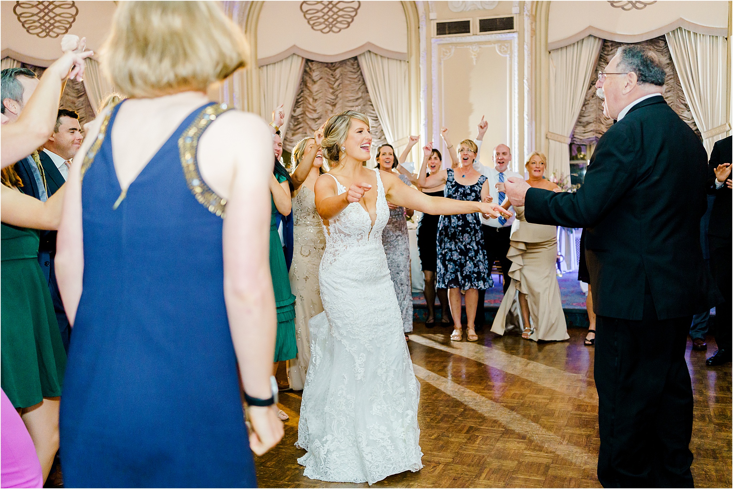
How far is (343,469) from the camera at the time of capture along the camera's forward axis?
275 cm

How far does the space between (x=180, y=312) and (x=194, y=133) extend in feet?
1.05

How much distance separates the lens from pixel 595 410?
140 inches

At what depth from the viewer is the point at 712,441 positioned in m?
3.03

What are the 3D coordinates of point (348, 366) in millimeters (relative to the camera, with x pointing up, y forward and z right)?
(-557, 2889, -81)

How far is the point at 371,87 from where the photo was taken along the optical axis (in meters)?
9.38

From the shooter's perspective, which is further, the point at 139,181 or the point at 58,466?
the point at 58,466

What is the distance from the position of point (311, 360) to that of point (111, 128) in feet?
6.89

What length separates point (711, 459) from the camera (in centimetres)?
283

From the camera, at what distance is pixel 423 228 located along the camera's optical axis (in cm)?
612

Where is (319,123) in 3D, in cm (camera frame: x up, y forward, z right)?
(184, 966, -72)

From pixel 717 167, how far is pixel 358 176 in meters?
2.60

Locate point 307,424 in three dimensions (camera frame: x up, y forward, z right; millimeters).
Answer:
(-852, 2996, -280)

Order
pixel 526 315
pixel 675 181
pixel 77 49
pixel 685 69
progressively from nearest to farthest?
pixel 77 49, pixel 675 181, pixel 526 315, pixel 685 69

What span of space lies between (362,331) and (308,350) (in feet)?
4.09

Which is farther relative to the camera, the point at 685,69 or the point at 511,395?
the point at 685,69

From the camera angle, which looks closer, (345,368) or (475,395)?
(345,368)

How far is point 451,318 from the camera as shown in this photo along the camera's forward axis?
6.29 m

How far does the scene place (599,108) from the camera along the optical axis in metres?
8.84

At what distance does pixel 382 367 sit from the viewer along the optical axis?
2.87 meters

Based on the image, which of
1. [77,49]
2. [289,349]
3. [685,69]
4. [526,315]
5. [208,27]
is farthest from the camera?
[685,69]

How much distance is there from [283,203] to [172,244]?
2239 mm

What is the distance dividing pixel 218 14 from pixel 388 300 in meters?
1.97
